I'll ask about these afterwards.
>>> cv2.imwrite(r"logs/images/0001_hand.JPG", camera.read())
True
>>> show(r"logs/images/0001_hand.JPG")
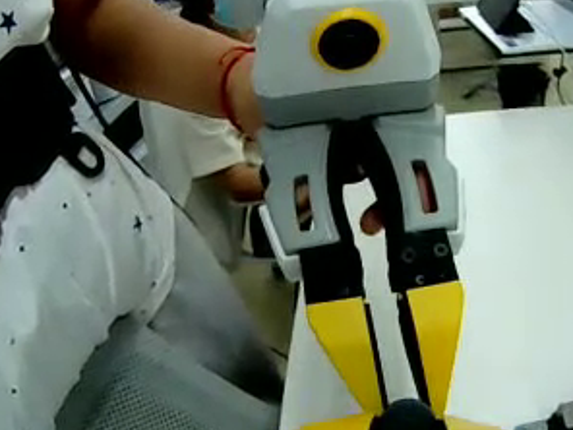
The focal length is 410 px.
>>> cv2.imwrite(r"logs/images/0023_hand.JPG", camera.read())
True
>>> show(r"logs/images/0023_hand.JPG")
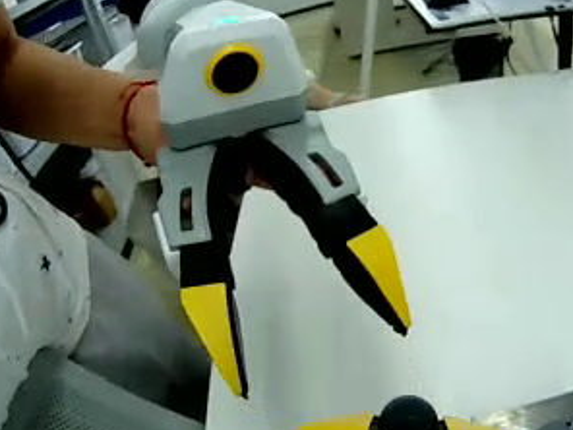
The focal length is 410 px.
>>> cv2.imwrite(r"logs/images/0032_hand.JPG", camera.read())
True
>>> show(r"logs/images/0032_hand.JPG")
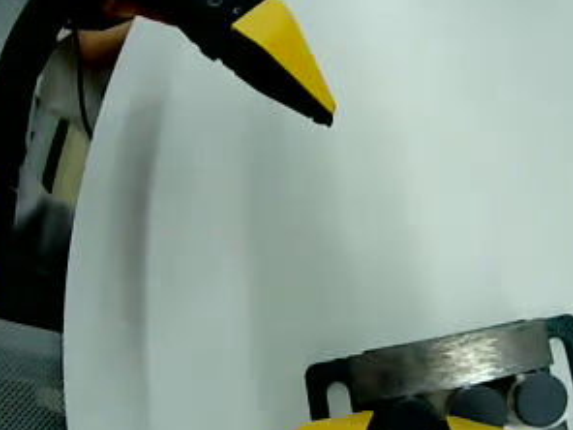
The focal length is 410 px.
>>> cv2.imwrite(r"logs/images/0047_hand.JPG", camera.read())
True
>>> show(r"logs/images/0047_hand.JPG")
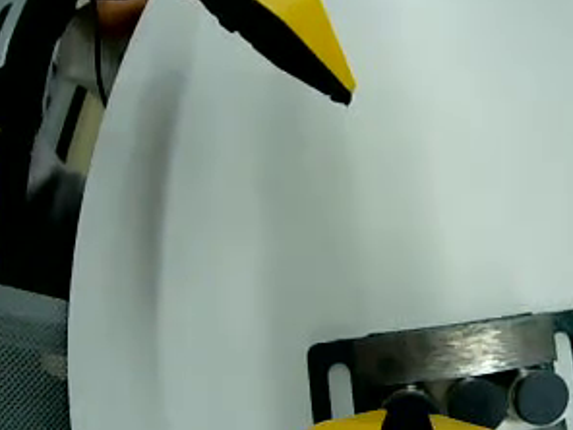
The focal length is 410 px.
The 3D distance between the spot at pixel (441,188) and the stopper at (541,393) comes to 12.7 cm.
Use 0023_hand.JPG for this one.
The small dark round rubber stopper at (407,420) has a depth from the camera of 11.1 cm.
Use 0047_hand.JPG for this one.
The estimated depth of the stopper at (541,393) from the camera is 10.5 cm.
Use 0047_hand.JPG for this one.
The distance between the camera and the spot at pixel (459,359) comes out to 13.6 cm.
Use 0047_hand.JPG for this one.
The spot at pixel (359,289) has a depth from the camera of 20.4 cm.
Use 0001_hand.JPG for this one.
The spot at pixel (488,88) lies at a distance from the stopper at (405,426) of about 277.4 cm.
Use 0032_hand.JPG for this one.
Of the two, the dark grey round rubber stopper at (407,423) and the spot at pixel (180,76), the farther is the spot at pixel (180,76).
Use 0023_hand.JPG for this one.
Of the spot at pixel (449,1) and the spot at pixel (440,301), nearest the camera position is the spot at pixel (440,301).
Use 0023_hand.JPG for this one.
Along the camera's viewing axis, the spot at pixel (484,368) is 26.9 cm out.
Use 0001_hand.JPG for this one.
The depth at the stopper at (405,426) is 10.7 cm.
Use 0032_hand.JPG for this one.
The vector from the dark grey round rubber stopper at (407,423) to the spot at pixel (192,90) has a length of 28.3 cm.
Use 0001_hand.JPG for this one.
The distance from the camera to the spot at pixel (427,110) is 17.4 cm.
